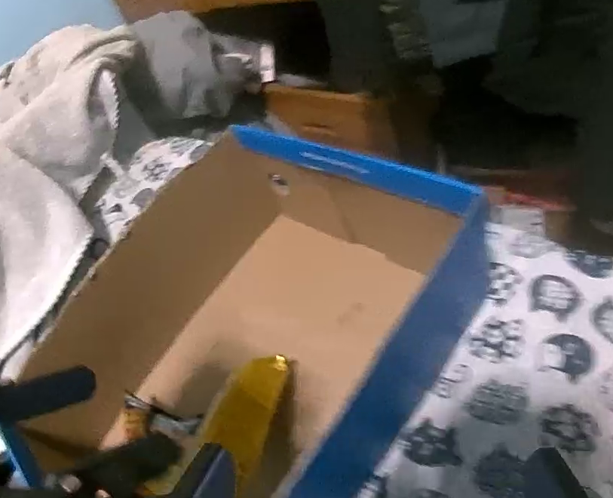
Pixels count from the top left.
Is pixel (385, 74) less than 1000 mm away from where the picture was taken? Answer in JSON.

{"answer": true}

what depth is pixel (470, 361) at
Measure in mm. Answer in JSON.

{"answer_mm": 299}

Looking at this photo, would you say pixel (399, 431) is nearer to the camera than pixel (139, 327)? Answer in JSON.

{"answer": true}

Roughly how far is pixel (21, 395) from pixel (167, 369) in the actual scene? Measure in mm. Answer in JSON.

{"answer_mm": 215}

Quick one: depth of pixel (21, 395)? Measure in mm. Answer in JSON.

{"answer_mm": 180}

